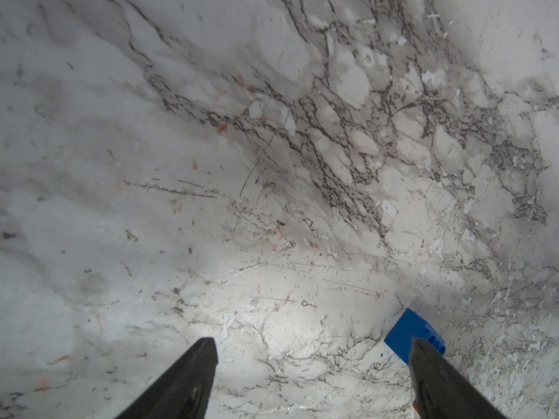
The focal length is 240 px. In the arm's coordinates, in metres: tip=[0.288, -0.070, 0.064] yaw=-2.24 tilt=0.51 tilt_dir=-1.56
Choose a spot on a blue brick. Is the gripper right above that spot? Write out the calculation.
Blue brick: at (412, 326)
Where the gripper would land: (273, 290)
Gap right in the image: about 0.106 m
Gap up in the image: about -0.044 m
Image right, in the arm's axes = (cos(yaw), sin(yaw)) = (cos(-2.24), sin(-2.24)) = (-0.620, -0.784)
Image up, in the arm's axes = (-sin(yaw), cos(yaw)) = (0.784, -0.620)
Move = gap right * image right + gap up * image up = 0.106 * (-0.620, -0.784) + (-0.044) * (0.784, -0.620) = (-0.100, -0.056) m
Goal = tip + move = (0.288, -0.070) + (-0.100, -0.056) = (0.188, -0.126) m
Length of the move = sqrt((-0.100)^2 + (-0.056)^2) = 0.115 m
Lined up (within 0.02 m)? 0.115 >= 0.02, so no
